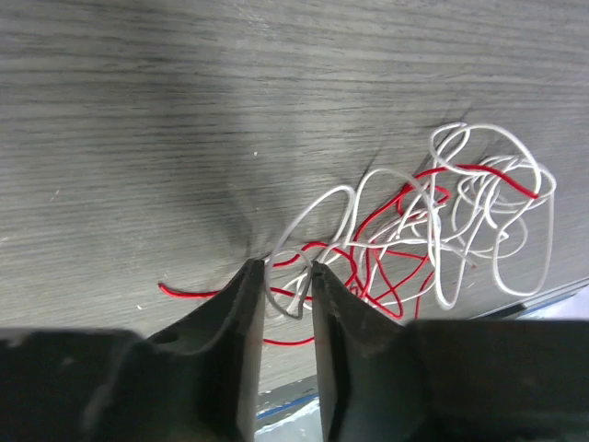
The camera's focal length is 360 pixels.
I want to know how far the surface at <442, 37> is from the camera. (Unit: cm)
11.2
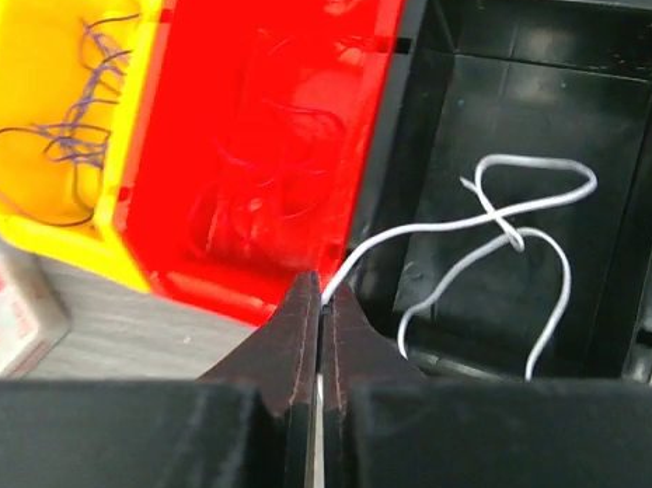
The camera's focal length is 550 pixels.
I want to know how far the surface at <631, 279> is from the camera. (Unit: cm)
21.6
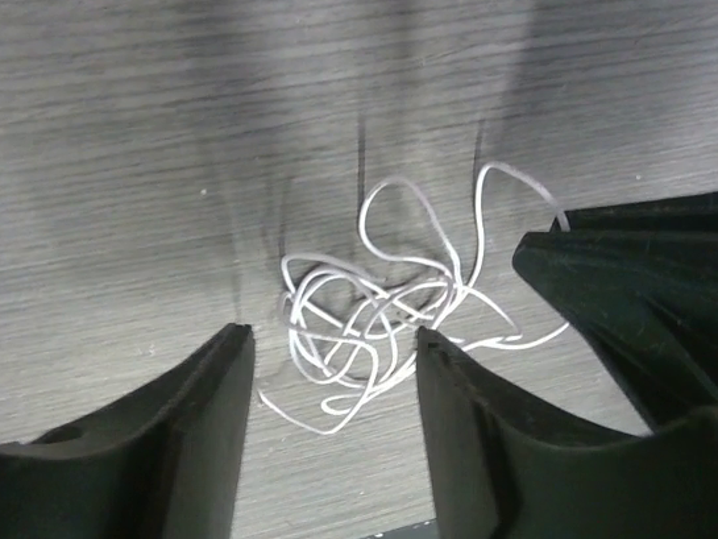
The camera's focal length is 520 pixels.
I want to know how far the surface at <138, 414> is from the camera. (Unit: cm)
8.1
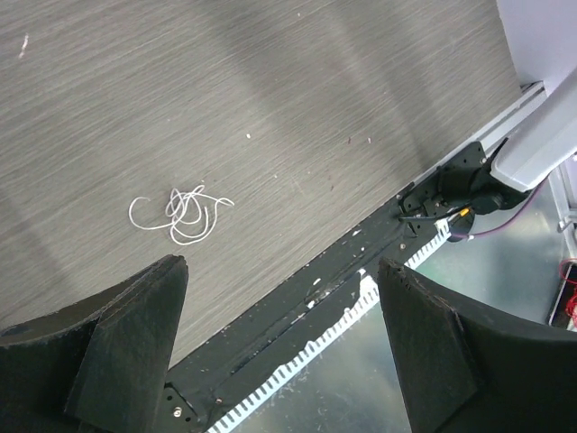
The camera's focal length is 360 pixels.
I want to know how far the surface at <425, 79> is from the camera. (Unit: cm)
55.7
